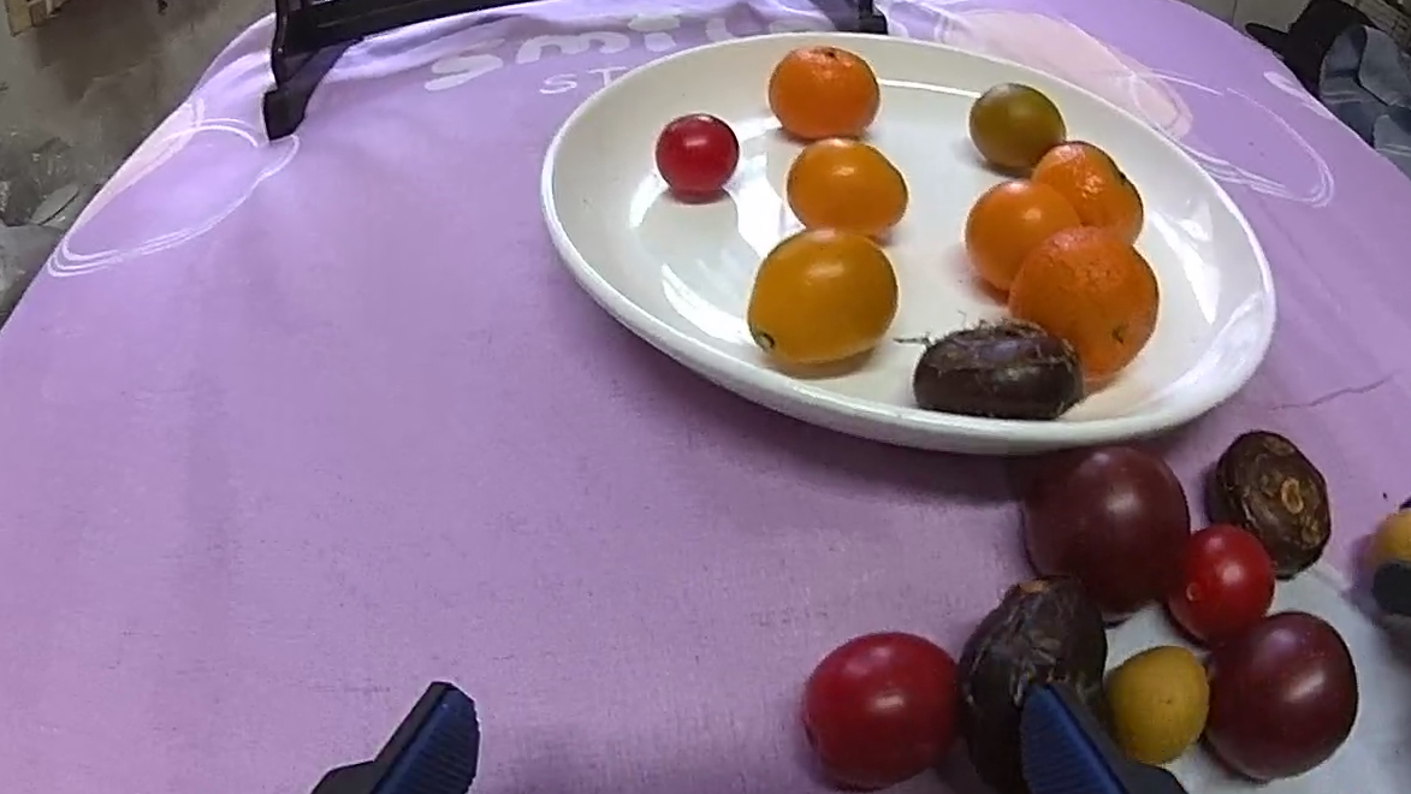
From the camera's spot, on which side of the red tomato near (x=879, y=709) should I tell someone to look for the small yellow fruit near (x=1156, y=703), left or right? right
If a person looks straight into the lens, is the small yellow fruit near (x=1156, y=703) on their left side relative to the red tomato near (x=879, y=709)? yes
